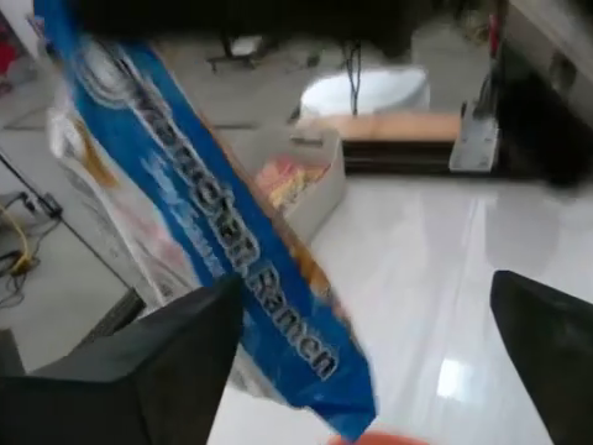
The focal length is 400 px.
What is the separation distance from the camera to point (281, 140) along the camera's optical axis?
542mm

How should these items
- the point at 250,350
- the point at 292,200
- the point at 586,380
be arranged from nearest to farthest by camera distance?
1. the point at 586,380
2. the point at 250,350
3. the point at 292,200

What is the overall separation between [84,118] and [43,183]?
3140 millimetres

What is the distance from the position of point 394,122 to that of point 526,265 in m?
0.315

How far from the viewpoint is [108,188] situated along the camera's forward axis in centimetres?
11.2

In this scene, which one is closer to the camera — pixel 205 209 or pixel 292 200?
pixel 205 209

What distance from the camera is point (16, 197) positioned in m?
2.638

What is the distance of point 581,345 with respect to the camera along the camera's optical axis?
6.9 centimetres

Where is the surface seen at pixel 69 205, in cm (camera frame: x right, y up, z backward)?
(-137.8, 10.1, -257.7)

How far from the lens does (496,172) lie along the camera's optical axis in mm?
437

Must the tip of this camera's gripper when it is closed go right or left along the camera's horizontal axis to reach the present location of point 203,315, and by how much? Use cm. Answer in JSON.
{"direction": "left", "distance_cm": 3.9}

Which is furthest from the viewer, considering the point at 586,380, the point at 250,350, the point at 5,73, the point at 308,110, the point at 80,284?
the point at 5,73

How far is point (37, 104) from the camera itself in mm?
4029

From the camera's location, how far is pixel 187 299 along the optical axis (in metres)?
0.089

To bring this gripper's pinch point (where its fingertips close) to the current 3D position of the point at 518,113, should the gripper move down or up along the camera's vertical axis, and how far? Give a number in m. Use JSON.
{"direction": "up", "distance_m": 0.047}

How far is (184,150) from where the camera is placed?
107 mm

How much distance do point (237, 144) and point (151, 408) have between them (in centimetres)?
47.5

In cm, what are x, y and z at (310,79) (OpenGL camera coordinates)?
(11.8, 112.2, -315.9)

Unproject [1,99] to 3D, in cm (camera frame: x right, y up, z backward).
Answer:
(-307.5, 129.0, -448.8)

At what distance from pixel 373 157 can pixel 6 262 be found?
2.329m

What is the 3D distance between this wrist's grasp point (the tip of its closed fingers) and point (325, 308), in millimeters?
20

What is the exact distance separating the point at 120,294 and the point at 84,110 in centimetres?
185.3

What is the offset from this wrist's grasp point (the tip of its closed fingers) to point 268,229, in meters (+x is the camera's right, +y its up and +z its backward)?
(-0.028, 0.018, -0.007)

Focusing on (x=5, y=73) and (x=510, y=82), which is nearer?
(x=510, y=82)

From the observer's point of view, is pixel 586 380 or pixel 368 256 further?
pixel 368 256

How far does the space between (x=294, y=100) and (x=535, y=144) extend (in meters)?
2.951

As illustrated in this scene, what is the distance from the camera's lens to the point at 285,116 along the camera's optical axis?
2.743 m
